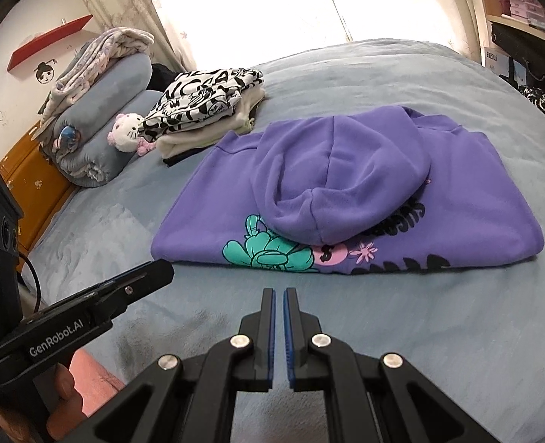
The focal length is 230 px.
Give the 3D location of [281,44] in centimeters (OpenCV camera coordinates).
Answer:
(4.5, -105.6, 109.1)

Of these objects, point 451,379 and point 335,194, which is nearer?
point 451,379

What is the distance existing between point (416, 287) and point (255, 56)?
1491 mm

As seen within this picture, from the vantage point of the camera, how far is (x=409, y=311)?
0.163 m

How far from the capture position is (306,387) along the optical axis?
6.3 cm

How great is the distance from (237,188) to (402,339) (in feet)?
0.921

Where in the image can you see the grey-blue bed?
[429, 334]

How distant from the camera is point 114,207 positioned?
55.9cm

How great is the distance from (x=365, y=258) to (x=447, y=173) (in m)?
0.165

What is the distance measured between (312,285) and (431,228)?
0.134 meters

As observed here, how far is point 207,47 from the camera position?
3.750 ft

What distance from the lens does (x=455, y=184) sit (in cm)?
21.2

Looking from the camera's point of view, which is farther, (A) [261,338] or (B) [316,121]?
(B) [316,121]

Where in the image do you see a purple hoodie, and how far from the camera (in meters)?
[467,208], 0.186 meters

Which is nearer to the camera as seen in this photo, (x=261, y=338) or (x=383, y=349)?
(x=261, y=338)

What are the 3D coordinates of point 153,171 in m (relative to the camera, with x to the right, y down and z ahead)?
(-0.351, -0.150, 0.615)

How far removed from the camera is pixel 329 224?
19.7 cm

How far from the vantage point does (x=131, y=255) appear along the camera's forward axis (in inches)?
14.49

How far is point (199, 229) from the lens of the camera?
0.304 metres
